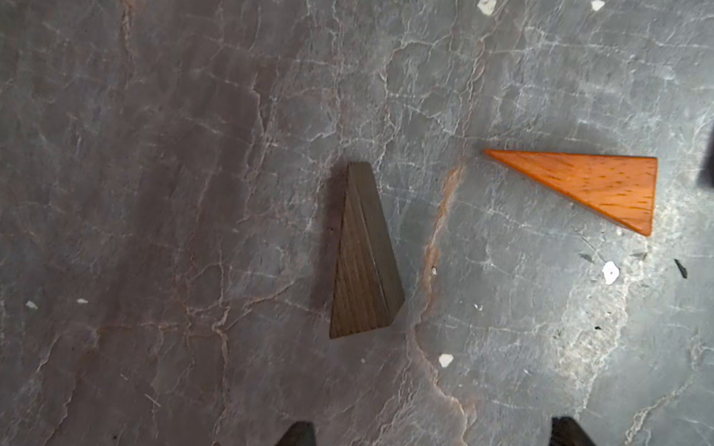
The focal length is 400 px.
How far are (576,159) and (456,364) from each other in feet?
0.327

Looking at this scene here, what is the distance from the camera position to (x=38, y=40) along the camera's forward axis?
0.221 meters

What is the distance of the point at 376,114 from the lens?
0.575ft

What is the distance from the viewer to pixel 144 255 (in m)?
0.218

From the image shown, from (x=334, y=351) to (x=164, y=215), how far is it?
0.101 metres

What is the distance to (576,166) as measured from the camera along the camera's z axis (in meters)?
0.126

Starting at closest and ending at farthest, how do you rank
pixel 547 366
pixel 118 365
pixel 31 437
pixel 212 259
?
pixel 547 366, pixel 212 259, pixel 118 365, pixel 31 437

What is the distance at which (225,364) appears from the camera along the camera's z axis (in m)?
0.212

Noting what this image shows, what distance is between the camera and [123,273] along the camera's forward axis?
22.2 centimetres

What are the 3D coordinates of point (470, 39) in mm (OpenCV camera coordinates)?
(48, -72, 160)

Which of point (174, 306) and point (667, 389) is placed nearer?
point (667, 389)

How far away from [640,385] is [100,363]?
0.259m

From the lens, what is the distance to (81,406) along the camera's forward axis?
240mm

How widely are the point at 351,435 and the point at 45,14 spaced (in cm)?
23.5

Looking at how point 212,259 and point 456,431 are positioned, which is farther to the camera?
point 212,259

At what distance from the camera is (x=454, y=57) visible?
0.162 meters

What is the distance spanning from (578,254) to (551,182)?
0.045 metres

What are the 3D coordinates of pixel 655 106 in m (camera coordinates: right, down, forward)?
(0.119, -0.044, 0.140)

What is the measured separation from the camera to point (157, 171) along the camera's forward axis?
0.689 ft

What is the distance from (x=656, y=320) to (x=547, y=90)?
4.00 inches

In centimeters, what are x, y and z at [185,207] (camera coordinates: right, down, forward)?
(-7.7, -0.7, 20.8)

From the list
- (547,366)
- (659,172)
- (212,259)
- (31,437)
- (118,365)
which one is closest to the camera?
(659,172)

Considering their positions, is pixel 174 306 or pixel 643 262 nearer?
pixel 643 262
